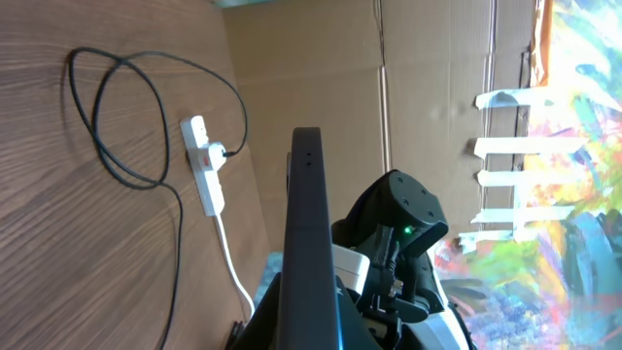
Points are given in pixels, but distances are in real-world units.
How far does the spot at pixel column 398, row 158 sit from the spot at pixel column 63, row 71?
roughly 85.0 centimetres
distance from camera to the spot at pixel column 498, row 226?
roughly 106.0 centimetres
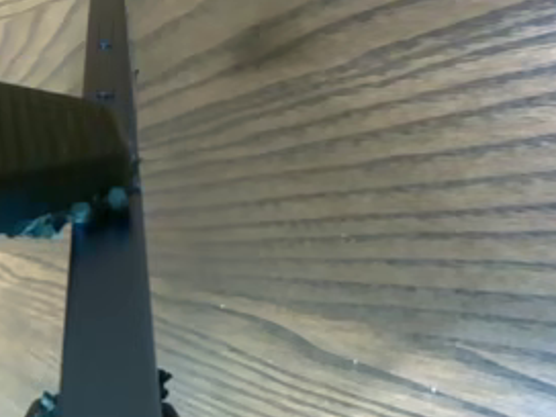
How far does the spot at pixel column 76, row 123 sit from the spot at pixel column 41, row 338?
roughly 30.2 centimetres
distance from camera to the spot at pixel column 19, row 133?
roughly 6.5 centimetres
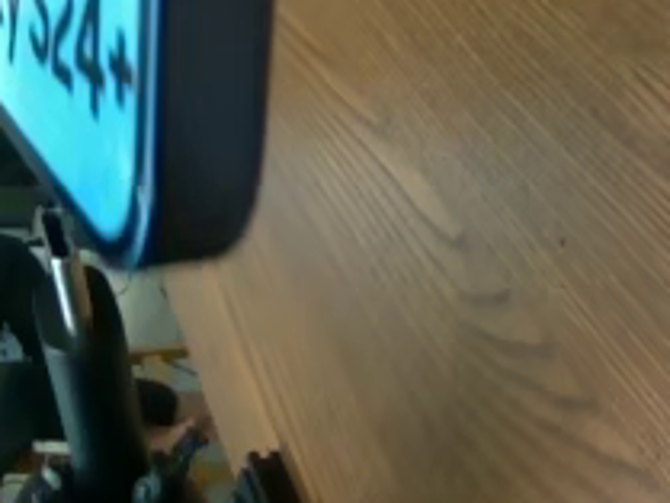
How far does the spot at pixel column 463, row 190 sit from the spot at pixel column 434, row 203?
roughly 2.3 centimetres
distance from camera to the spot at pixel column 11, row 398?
roughly 179.9 centimetres
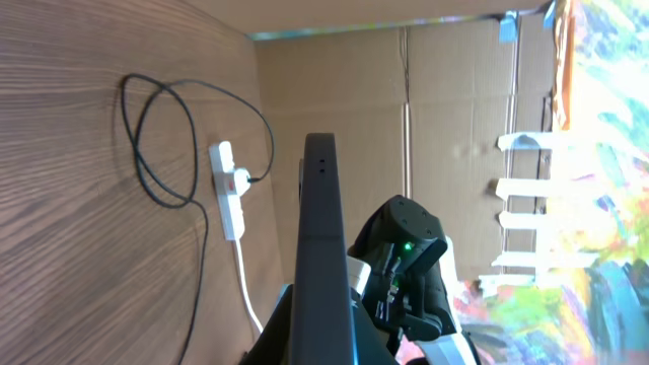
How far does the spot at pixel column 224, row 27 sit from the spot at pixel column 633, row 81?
roughly 110.7 centimetres
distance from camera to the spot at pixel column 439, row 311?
roughly 33.8 centimetres
